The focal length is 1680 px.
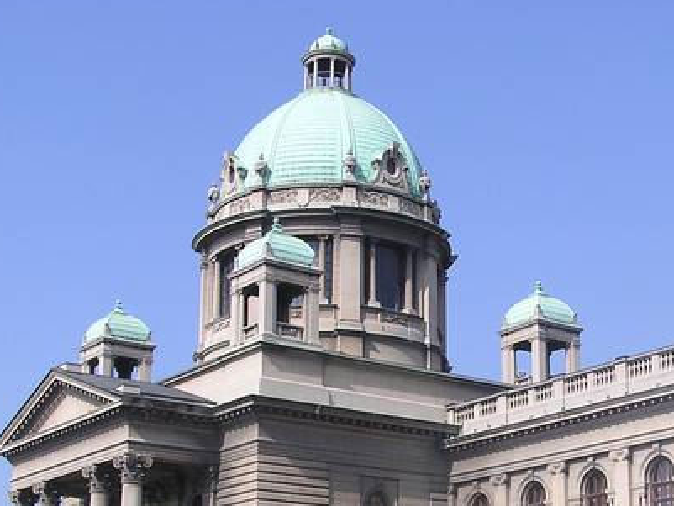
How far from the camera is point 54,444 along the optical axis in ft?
206

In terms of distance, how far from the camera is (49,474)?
6307 cm

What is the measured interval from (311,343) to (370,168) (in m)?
11.6

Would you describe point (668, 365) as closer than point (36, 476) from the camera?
Yes

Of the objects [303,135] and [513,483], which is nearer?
[513,483]

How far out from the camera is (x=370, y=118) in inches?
2869

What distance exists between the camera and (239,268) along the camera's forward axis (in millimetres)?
62531

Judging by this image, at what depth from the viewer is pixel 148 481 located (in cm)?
5961

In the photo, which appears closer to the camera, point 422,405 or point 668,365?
point 668,365

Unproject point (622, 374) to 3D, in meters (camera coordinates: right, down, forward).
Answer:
(9.32, 3.95, 54.38)

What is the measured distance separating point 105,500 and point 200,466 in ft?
11.6

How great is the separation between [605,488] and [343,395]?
34.7 feet

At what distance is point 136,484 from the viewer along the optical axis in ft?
187

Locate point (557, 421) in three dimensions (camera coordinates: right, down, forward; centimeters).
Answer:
(741, 566, 5624)

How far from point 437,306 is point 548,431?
14.8 metres

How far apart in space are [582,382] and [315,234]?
1587cm

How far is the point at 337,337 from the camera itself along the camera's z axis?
6609cm

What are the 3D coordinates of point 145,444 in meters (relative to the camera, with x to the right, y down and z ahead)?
(-6.48, 6.50, 57.53)

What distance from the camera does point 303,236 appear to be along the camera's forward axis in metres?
68.1

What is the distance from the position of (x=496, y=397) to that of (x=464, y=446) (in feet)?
7.28

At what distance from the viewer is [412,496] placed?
198 feet
